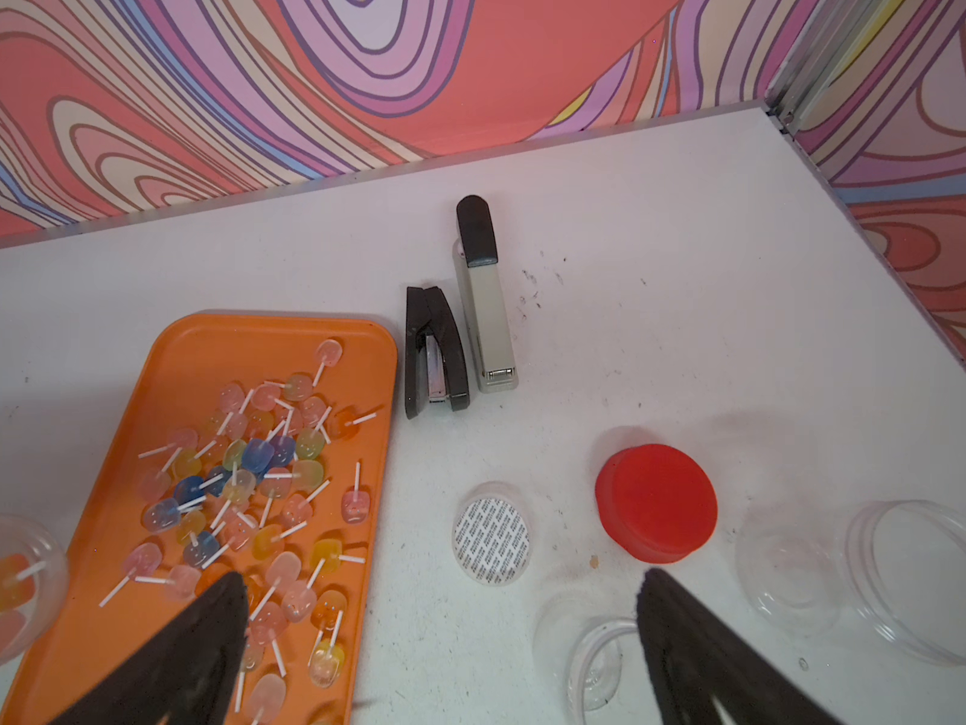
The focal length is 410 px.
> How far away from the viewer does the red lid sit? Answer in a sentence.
The camera is 26.1 centimetres from the red lid.
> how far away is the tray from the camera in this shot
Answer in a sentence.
The depth is 36.8 centimetres.
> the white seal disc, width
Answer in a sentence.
That'd be about 5.3 centimetres.
